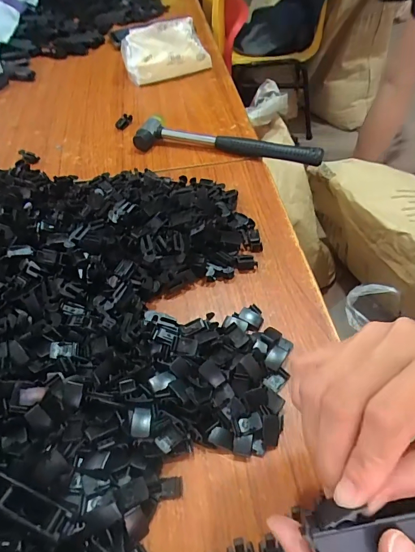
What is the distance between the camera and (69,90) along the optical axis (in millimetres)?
639

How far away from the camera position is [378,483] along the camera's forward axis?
14.9 cm

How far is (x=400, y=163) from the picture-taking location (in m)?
1.440

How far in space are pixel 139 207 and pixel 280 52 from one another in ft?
4.257

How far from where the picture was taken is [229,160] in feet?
1.541

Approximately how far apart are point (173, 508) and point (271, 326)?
0.152 m

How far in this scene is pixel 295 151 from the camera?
45.0 centimetres

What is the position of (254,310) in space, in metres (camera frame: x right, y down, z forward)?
(0.040, 0.029, 0.324)

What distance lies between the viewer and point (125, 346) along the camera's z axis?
0.953ft

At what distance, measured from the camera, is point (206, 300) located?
1.120 feet

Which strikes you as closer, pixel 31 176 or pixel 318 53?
pixel 31 176

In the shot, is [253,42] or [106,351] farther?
[253,42]

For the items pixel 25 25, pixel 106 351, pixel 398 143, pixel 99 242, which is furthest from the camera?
pixel 398 143

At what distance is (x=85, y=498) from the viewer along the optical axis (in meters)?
0.226

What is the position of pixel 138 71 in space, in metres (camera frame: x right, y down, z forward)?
(-0.114, -0.336, 0.618)

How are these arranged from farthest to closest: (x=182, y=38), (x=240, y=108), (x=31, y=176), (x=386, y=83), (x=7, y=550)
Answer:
1. (x=386, y=83)
2. (x=182, y=38)
3. (x=240, y=108)
4. (x=31, y=176)
5. (x=7, y=550)

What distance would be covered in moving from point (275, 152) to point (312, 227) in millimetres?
489

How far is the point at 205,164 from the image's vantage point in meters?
0.466

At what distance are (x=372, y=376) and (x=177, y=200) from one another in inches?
10.58

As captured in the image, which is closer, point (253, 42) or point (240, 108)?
point (240, 108)

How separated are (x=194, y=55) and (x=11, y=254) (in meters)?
0.476

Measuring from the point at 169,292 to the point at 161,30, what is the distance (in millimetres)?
485

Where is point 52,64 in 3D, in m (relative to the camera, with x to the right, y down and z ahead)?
(-0.294, -0.402, 0.713)
